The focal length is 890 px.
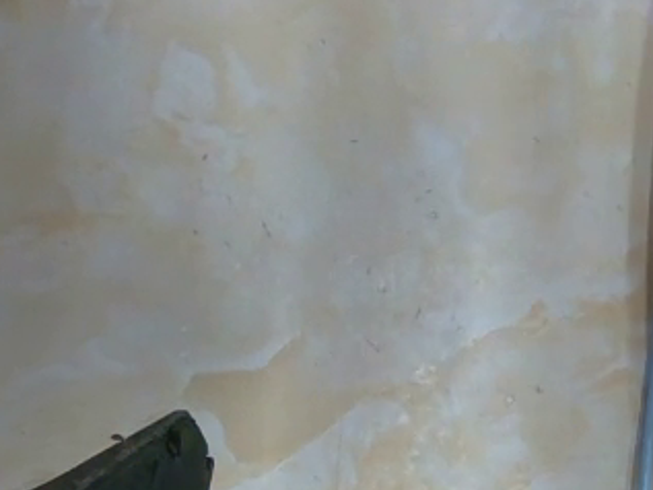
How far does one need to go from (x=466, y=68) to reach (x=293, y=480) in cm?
11.7

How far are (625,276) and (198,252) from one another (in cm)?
12.4

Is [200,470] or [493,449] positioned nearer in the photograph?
[200,470]

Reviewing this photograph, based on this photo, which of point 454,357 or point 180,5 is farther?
point 454,357

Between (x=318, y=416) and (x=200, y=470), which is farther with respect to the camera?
(x=318, y=416)

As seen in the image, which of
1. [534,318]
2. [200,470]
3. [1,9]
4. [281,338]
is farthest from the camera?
[534,318]

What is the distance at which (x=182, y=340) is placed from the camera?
21.9 cm

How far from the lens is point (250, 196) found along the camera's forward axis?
0.222 meters

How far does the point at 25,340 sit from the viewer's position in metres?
0.208

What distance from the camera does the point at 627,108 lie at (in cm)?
25.4

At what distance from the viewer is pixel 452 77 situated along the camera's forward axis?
23.7 centimetres

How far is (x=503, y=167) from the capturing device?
0.796ft

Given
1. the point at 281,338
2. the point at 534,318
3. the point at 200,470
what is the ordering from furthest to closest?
the point at 534,318 > the point at 281,338 > the point at 200,470

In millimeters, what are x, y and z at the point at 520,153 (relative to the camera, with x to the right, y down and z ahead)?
(54, -25, 244)

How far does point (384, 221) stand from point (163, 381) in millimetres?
68

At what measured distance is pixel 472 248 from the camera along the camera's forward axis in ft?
0.788

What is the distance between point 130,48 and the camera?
0.213m

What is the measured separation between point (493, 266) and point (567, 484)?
2.77 inches

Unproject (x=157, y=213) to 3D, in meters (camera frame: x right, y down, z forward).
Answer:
(-0.038, -0.007, 0.216)

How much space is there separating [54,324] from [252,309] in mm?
45

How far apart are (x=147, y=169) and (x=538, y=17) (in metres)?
0.112

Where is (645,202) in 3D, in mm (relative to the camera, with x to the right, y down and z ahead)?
(95, -13, 257)

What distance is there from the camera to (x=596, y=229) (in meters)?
0.252
